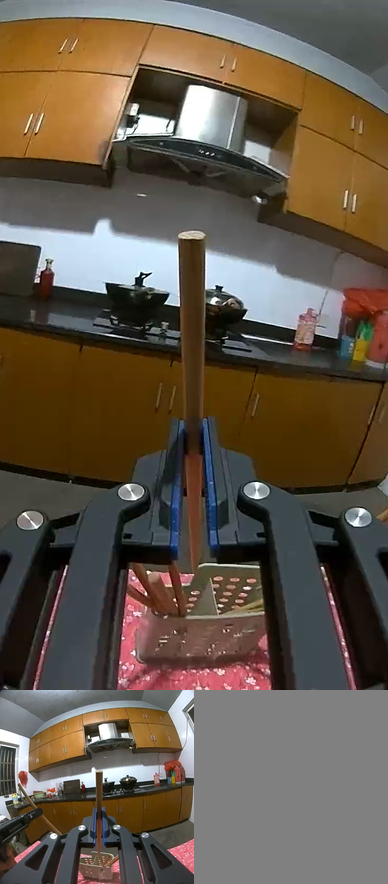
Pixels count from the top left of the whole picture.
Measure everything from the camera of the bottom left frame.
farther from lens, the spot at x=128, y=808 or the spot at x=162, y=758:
The spot at x=162, y=758.
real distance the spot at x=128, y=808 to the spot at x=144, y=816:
1 ft.
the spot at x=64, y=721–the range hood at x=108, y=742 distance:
4 ft.
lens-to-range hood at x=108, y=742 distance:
5 ft.
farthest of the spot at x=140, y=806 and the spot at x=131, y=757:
The spot at x=131, y=757.
